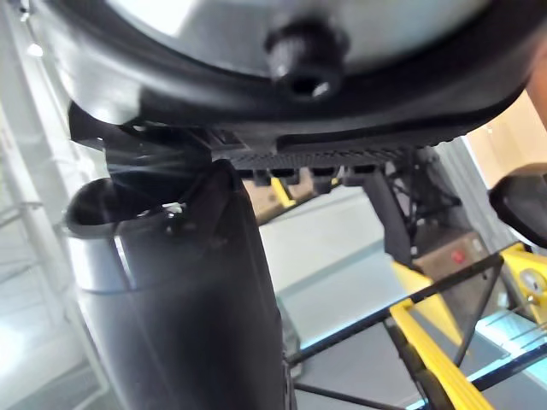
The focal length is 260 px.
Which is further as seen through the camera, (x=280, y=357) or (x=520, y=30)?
(x=280, y=357)

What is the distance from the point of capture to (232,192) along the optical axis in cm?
7.4

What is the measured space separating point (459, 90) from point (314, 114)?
0.114 ft

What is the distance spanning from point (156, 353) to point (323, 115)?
0.065 meters

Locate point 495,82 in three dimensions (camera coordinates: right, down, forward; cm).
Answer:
(5.1, -3.0, 6.0)

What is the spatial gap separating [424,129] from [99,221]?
3.31 inches

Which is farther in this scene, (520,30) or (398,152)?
(398,152)

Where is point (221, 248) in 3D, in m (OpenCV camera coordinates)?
(-0.014, 0.010, 0.063)

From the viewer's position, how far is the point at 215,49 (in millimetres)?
50

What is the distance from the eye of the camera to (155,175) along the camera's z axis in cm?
6.7

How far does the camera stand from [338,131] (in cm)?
6.5

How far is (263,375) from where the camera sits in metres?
0.076

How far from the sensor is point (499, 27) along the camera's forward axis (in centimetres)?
5.0

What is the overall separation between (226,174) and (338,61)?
39 mm

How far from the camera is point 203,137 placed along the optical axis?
0.224 ft

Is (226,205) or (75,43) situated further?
(226,205)

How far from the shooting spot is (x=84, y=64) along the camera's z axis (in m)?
0.053

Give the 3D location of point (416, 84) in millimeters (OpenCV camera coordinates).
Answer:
(32, -29, 60)

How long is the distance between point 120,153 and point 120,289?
0.116ft

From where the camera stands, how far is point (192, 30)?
0.155 feet

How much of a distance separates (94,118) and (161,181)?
0.023 m
